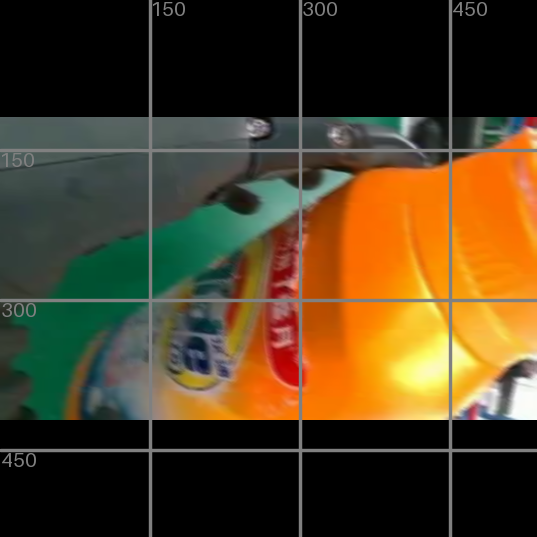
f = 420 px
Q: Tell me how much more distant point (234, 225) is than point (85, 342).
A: 12.8 centimeters
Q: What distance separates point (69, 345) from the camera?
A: 29.9 centimeters
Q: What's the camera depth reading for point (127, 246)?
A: 33.4 centimeters
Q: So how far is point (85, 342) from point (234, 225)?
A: 18.6 centimeters
